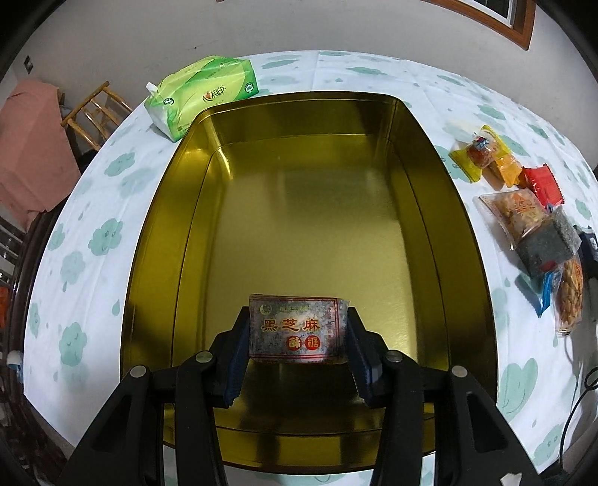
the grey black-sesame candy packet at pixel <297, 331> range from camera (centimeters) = 10.5
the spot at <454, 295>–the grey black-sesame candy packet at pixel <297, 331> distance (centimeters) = 9.1
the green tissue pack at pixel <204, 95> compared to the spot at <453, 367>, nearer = spot at <453, 367>
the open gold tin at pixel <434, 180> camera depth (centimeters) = 12.4
